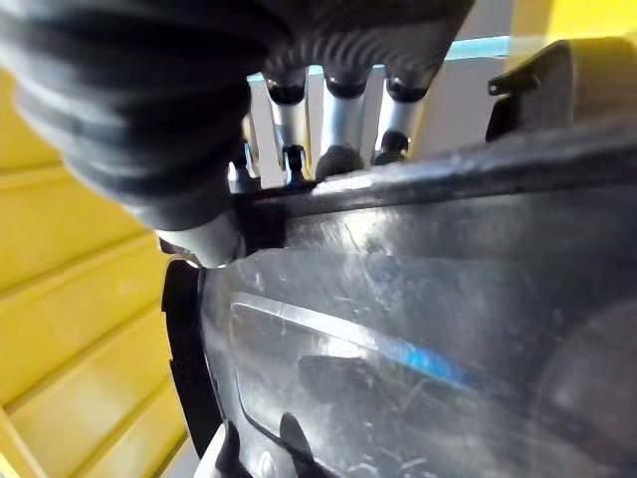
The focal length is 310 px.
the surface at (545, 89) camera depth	0.141 m
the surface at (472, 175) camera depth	0.072 m
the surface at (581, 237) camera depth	0.075 m
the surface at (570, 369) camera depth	0.106 m
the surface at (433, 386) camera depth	0.142 m
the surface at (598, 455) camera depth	0.108 m
